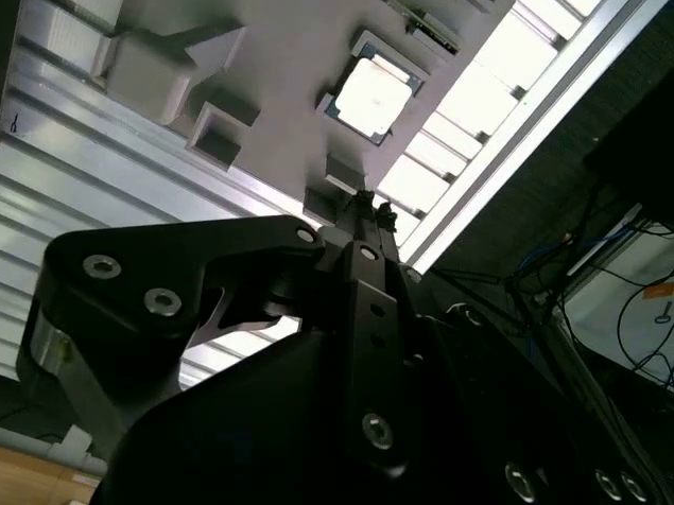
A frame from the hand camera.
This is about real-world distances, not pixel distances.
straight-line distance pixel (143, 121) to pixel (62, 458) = 82.0 cm.
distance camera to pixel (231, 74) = 29.7 cm.
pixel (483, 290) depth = 137.2 cm.
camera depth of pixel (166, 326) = 7.0 cm.
